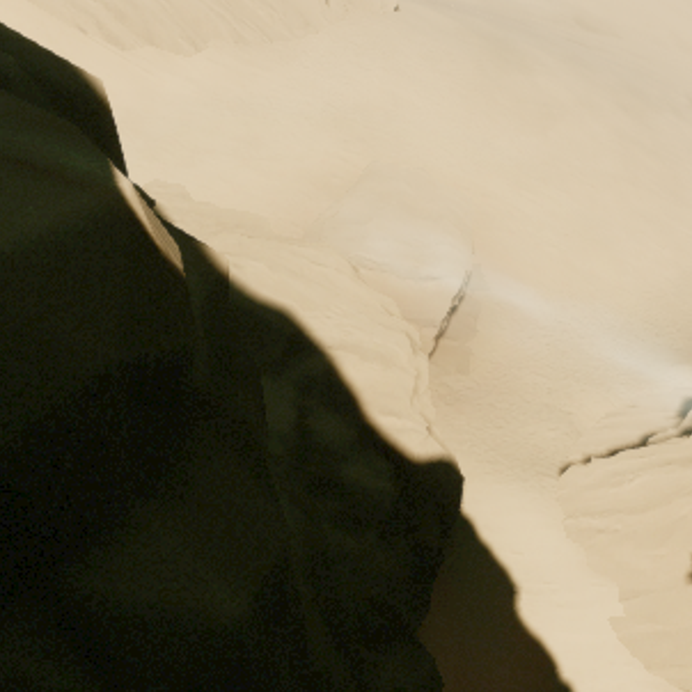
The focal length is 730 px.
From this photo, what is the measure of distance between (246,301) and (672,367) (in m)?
28.2

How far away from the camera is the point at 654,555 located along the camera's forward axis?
2955cm

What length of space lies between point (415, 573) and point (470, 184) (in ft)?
101

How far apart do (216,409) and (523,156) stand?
160ft

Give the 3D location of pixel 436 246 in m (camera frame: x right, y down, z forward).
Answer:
(4.86, -5.04, 37.77)

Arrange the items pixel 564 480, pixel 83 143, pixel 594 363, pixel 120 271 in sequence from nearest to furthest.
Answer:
1. pixel 120 271
2. pixel 83 143
3. pixel 564 480
4. pixel 594 363

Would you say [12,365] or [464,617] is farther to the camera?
[464,617]

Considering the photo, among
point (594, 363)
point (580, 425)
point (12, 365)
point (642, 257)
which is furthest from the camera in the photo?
point (642, 257)

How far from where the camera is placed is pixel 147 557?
3653mm

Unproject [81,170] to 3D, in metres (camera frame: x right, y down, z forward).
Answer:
(-1.27, -0.86, 4.04)

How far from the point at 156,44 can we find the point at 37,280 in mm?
47630

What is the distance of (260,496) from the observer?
4.39 meters

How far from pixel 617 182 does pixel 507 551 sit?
108ft

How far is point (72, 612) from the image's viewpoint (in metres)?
3.40

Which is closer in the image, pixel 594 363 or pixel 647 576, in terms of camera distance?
pixel 647 576

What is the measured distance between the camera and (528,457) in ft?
113

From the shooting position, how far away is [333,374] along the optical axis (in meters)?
22.5

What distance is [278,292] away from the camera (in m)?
23.2

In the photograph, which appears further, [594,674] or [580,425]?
[580,425]

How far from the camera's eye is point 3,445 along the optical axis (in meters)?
2.97

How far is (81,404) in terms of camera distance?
10.9 feet

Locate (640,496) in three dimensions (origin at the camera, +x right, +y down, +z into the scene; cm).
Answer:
(1306, 664, 3035)

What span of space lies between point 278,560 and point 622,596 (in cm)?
2943
